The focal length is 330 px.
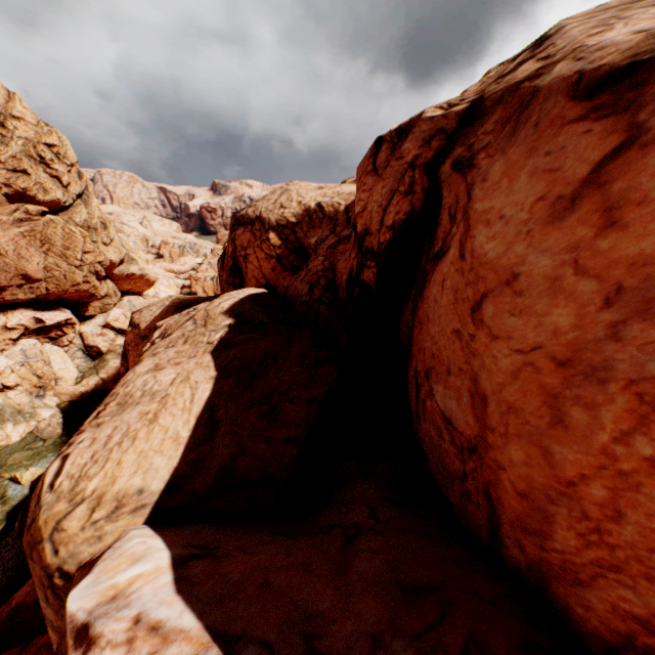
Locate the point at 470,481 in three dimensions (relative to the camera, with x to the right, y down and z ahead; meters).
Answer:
(2.89, 3.12, 6.62)

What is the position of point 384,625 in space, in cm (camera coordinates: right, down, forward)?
(85, 446, 489)

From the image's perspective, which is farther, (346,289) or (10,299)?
(10,299)

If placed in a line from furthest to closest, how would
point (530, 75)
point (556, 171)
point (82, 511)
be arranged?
point (82, 511) > point (530, 75) > point (556, 171)

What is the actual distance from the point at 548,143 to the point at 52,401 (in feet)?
159

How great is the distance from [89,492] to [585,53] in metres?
14.3

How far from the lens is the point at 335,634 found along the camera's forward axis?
15.5ft

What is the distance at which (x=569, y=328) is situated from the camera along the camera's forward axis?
460 centimetres

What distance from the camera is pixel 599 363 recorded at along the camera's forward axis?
13.6 feet

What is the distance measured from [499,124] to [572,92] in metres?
1.70

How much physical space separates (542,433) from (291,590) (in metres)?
4.79

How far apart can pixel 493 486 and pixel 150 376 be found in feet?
38.5

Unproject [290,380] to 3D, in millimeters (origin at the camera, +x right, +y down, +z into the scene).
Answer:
(-1240, 1749, 10867)

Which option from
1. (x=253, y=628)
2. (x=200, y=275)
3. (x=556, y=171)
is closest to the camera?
(x=253, y=628)

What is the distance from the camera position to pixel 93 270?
41.2m

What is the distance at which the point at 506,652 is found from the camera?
178 inches

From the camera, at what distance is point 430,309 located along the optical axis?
935 cm

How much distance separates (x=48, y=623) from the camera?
910cm

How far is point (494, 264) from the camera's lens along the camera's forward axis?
6.25 m

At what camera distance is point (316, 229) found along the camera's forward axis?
17812mm

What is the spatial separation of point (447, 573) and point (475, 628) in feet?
3.46

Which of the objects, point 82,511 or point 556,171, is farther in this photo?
point 82,511

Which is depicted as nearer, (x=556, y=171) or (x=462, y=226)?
(x=556, y=171)
